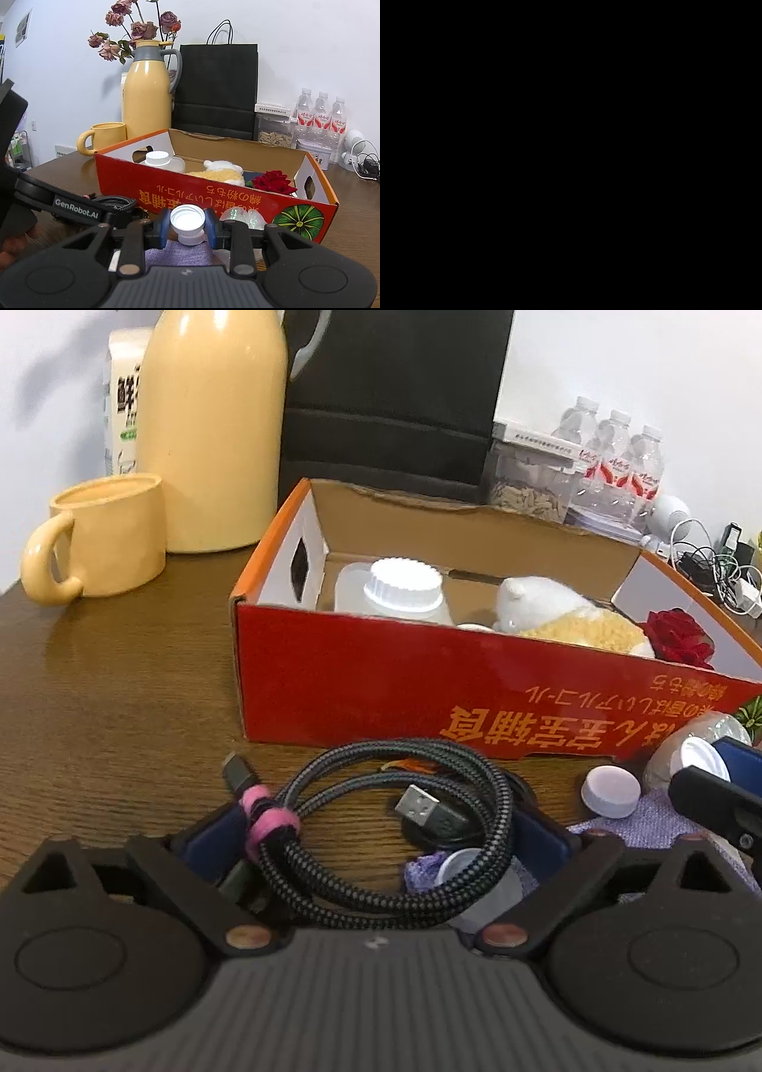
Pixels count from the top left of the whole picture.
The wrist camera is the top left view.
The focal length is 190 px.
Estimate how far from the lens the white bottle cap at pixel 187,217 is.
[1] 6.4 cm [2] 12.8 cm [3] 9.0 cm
2
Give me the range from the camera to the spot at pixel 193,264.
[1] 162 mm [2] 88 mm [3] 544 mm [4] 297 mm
1
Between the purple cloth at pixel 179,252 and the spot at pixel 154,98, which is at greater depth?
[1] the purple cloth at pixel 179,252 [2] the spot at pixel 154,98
2
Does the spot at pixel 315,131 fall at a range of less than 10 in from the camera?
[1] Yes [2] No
2
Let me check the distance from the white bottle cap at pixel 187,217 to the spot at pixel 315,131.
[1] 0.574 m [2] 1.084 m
1
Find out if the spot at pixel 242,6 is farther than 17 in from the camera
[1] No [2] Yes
2
